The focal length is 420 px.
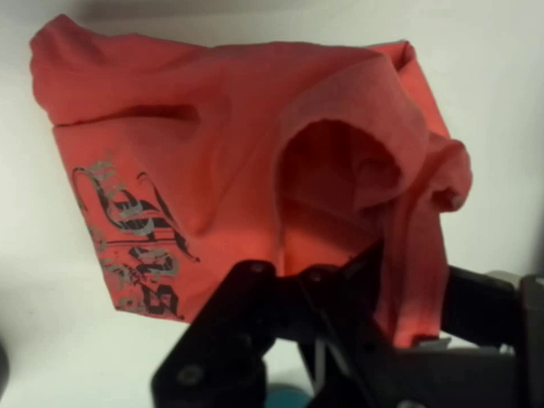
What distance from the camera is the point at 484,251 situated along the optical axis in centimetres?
42.0

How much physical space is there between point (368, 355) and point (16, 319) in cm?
32.6

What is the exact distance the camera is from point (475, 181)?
1.249 feet

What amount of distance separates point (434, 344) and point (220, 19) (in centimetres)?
25.0

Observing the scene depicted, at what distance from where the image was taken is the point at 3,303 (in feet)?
1.05

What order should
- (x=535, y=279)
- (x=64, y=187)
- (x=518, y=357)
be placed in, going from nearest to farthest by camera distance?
(x=518, y=357) → (x=535, y=279) → (x=64, y=187)

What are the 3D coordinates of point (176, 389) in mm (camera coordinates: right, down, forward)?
(-19, 37, 84)

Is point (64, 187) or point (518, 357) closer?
point (518, 357)

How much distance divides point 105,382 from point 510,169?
418 millimetres

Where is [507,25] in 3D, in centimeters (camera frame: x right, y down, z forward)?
(19.2, -14.6, 32.7)

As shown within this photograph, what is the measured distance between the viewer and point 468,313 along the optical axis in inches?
3.81

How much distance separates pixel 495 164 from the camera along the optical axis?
378 mm

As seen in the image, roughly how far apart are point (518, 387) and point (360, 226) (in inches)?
3.58

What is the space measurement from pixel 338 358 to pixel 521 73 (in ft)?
1.17

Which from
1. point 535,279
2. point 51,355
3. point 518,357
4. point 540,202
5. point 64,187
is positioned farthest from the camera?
point 540,202

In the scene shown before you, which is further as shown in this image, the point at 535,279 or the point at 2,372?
the point at 2,372

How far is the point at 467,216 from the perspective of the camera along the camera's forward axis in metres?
0.40

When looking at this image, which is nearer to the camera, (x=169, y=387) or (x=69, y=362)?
(x=169, y=387)

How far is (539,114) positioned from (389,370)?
1.260ft

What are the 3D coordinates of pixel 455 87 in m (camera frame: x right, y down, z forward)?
(0.154, -0.098, 0.338)

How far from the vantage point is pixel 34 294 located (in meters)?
0.32

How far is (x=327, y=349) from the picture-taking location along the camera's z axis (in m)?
0.11

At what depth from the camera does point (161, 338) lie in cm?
36.7
